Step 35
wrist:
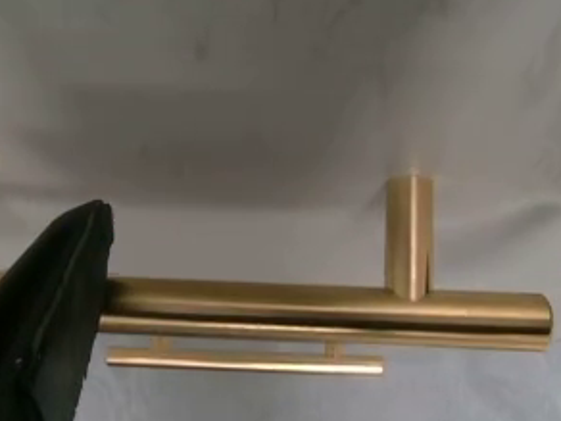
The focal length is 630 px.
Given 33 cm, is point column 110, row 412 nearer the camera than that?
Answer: No
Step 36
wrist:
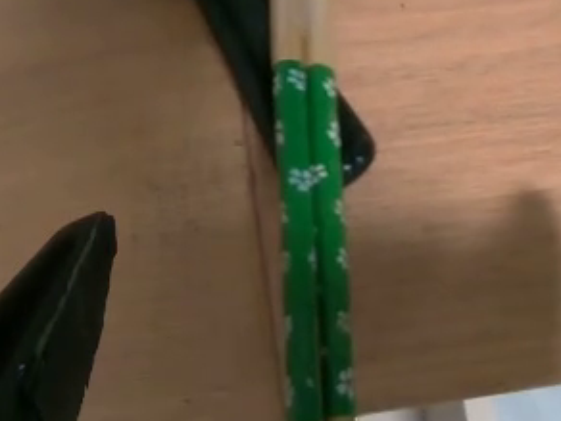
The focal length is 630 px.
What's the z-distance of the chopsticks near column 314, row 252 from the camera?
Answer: Approximately 13.3 cm
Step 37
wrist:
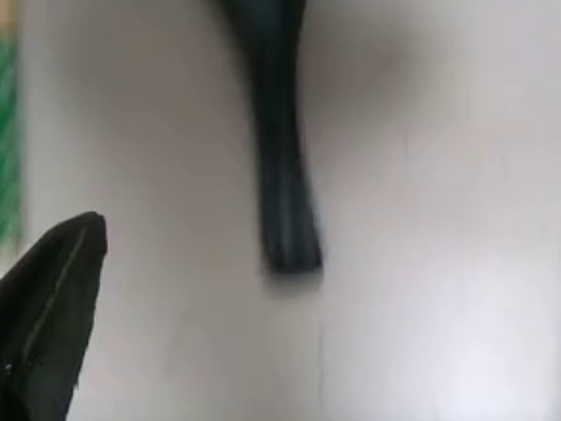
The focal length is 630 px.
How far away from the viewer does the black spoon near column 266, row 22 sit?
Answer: Approximately 21.0 cm
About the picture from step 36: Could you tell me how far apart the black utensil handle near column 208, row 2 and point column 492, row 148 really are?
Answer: Approximately 7.9 cm
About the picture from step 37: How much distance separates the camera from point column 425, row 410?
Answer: Approximately 23.5 cm
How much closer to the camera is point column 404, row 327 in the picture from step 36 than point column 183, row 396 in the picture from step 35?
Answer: 40.7 cm
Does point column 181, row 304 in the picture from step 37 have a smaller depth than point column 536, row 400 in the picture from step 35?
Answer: Yes
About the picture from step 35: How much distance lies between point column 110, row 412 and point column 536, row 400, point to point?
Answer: Approximately 37.3 cm
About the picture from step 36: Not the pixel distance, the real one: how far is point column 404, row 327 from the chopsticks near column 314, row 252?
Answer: Approximately 3.1 cm
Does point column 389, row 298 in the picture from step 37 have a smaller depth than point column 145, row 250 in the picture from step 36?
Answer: No
